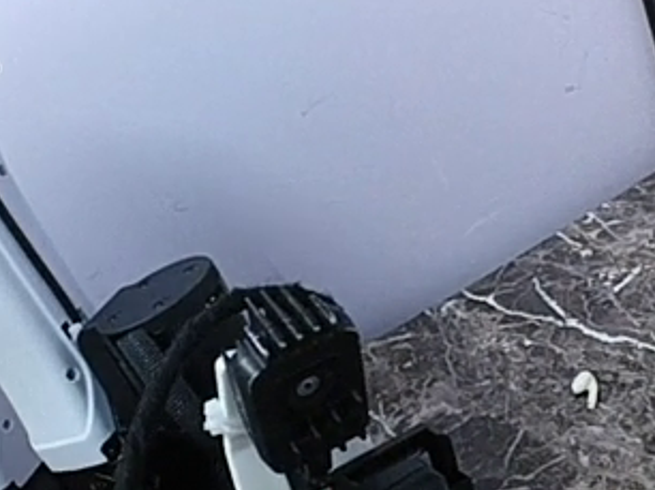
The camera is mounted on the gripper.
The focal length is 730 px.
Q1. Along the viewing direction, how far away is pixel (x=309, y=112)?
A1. 66.7 cm

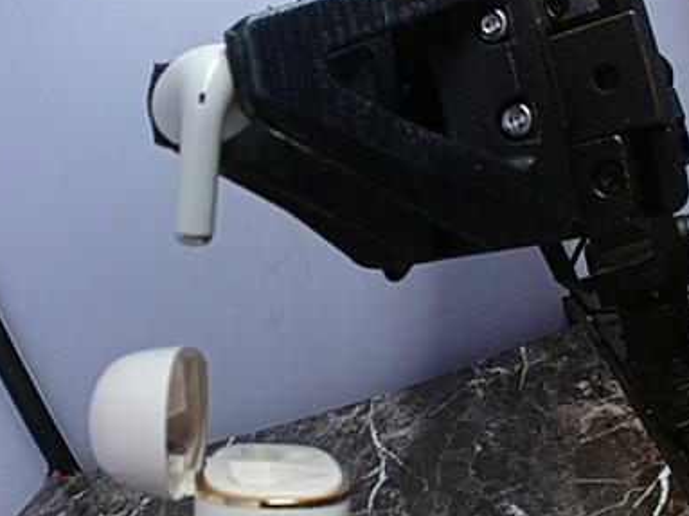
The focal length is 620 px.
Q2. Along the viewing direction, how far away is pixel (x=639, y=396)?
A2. 45.6 cm

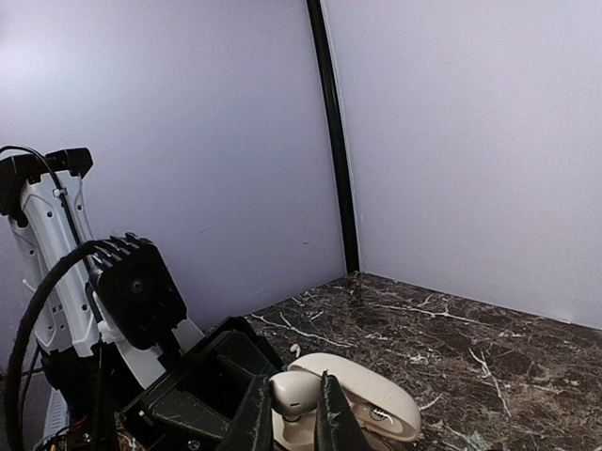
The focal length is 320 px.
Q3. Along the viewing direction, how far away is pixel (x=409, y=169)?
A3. 73.9 cm

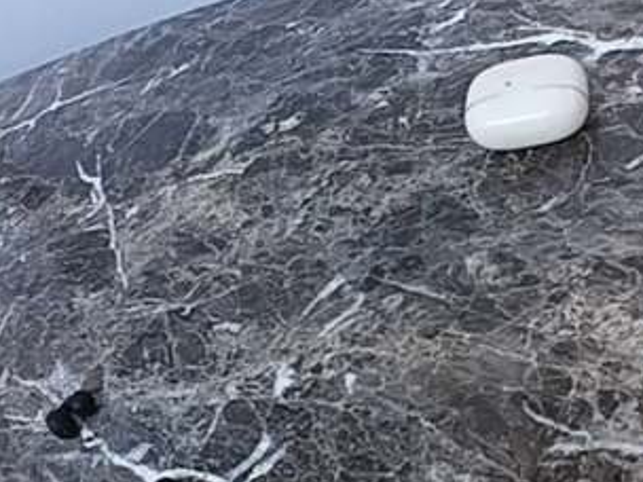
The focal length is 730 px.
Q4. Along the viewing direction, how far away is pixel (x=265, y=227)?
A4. 34.9 cm

